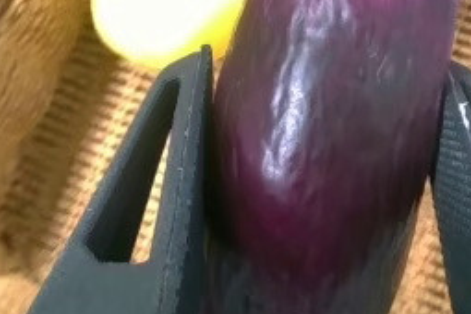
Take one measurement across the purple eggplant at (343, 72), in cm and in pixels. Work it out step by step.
Actual span: about 3.8 cm
Edges: (230, 51), (442, 91)
Span in the image = sqrt((442 - 230)^2 + (91 - 51)^2) = 216 px
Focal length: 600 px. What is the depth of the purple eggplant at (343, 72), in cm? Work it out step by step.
Depth = focal length * actual span / span in the image = 600 * 3.8 / 216 = 10.6 cm
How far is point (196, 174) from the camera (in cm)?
9.7
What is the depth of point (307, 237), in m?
0.100
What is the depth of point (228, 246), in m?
0.106
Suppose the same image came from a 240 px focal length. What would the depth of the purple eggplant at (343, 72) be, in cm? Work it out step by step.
Depth = focal length * actual span / span in the image = 240 * 3.8 / 216 = 4.2 cm
